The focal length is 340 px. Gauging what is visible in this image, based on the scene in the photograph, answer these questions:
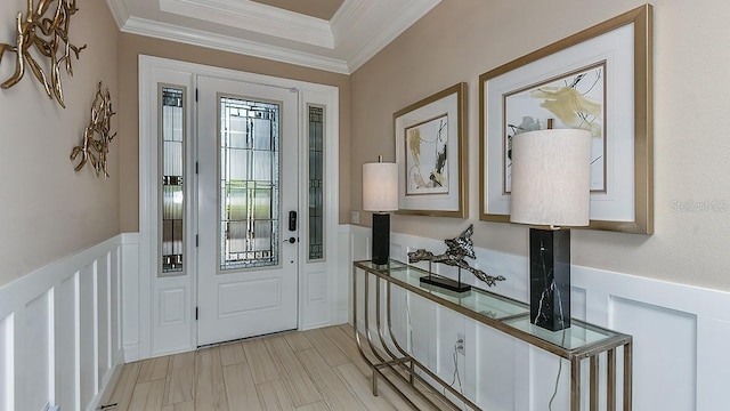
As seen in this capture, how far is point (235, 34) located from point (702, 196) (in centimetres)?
326

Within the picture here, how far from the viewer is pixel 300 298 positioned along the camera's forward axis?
343 cm

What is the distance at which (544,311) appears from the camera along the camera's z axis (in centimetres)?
131

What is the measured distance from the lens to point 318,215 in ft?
11.6

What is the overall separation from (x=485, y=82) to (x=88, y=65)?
7.19ft

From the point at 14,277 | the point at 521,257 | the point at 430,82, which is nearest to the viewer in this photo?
the point at 14,277

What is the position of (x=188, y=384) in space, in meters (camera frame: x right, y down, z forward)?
(-1.26, 1.27, 2.46)

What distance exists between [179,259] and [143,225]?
402mm

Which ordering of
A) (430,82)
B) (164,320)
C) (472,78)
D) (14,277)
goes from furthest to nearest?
(164,320) > (430,82) > (472,78) > (14,277)

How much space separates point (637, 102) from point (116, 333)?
3392mm

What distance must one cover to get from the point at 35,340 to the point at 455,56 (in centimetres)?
242

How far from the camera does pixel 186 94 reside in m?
2.96

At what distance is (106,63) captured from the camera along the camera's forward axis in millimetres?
2330

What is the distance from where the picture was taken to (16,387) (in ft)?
3.68

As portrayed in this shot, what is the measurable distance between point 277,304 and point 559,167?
2857 millimetres

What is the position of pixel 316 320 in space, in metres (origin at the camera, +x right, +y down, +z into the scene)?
(-0.49, 1.16, 3.49)

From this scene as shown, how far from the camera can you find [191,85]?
297 cm

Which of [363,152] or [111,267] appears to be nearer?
[111,267]

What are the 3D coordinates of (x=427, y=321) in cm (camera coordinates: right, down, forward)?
(43, 81, 241)

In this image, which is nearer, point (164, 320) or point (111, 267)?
point (111, 267)

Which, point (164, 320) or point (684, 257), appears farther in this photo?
point (164, 320)

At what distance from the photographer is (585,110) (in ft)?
4.58

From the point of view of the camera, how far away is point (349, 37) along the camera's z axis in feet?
9.96
